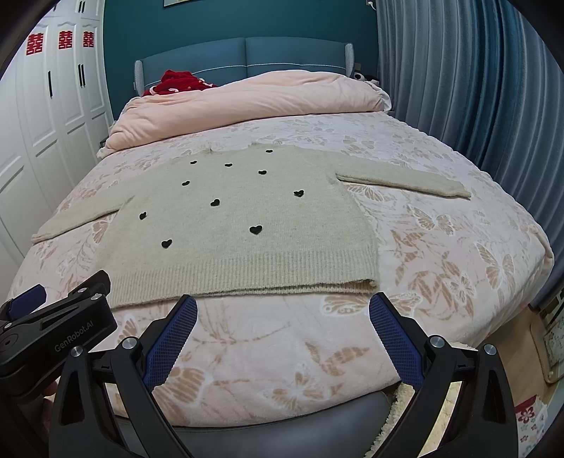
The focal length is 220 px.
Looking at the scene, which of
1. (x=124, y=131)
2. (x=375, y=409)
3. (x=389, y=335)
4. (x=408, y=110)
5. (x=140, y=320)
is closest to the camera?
(x=389, y=335)

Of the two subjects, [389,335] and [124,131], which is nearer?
[389,335]

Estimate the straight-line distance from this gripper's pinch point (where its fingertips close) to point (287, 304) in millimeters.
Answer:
140

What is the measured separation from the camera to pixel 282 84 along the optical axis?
45.70 inches

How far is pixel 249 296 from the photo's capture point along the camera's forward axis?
26.9cm

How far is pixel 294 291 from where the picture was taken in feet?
0.890

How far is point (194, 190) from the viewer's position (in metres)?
0.462

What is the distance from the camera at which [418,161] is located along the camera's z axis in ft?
2.098

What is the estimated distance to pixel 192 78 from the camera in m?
1.096

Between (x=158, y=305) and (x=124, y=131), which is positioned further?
(x=124, y=131)

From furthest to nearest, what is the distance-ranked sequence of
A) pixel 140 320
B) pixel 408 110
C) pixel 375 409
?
pixel 408 110, pixel 140 320, pixel 375 409

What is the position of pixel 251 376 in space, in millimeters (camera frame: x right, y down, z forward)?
(-34, 149, 199)

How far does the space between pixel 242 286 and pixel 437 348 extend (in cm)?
24.0

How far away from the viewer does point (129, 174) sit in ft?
1.953

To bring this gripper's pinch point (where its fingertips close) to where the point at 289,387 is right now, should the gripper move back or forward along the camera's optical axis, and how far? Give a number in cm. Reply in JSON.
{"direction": "forward", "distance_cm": 6.2}

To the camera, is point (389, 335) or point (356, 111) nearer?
point (389, 335)

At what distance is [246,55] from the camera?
1.363 metres

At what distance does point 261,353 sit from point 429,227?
381mm

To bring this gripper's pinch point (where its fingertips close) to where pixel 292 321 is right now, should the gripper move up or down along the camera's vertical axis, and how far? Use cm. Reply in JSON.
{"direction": "down", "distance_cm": 6.3}

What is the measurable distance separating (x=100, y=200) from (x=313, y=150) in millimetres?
661

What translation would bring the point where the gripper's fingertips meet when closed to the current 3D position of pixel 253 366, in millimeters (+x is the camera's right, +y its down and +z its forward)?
(-33, 104, 76)

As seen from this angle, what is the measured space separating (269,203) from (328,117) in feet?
3.095

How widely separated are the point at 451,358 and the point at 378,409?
0.669 feet

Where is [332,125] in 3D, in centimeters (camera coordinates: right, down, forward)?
(23.5, -53.0, 92.8)

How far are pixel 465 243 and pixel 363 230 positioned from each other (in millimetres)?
241

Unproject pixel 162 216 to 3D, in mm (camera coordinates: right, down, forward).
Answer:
(-243, -42, 392)

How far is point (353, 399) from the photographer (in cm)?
19.0
